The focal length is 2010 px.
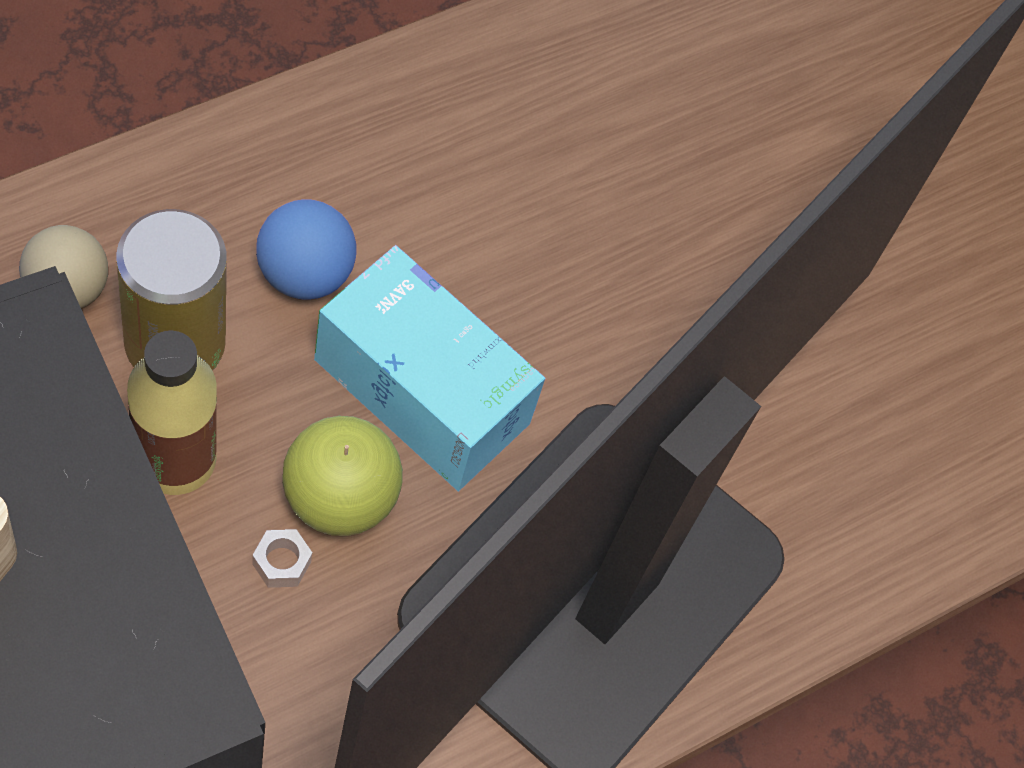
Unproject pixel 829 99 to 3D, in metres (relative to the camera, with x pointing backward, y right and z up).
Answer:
(-1.482, 0.235, 0.210)

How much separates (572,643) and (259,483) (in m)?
0.225

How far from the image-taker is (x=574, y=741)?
123.3 cm

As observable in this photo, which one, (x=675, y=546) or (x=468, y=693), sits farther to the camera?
(x=675, y=546)

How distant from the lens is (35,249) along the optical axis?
1284 millimetres

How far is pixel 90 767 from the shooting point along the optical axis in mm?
1039

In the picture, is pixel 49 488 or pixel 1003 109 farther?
pixel 1003 109

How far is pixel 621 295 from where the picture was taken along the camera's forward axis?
54.56 inches

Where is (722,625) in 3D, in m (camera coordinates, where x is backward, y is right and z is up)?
(-1.279, 0.134, -0.154)

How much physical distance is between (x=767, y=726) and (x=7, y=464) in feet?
3.278

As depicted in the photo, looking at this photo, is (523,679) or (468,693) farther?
(523,679)

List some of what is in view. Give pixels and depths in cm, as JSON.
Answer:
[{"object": "monitor", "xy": [644, 498], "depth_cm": 108.1}, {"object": "bottle", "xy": [175, 412], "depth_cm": 117.9}]

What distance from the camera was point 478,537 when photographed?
4.208ft

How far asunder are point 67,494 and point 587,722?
1.161ft

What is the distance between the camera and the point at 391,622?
4.136ft

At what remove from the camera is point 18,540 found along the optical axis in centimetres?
108.7

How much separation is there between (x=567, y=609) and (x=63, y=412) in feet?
1.133

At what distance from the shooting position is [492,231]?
4.575 ft
